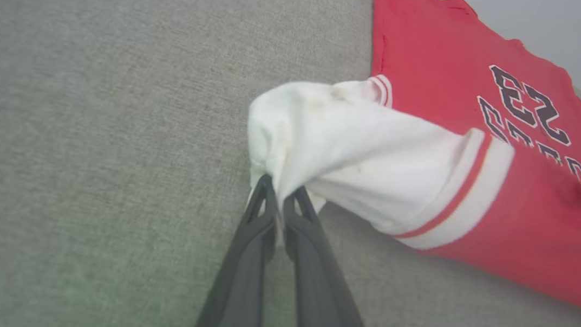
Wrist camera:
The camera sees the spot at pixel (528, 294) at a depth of 148 millimetres.
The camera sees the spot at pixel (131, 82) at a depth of 132 millimetres.
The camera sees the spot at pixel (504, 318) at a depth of 138 millimetres.
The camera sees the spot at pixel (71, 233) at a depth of 99 millimetres.
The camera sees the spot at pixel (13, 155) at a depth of 103 millimetres.
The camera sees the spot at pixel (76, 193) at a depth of 105 millimetres.
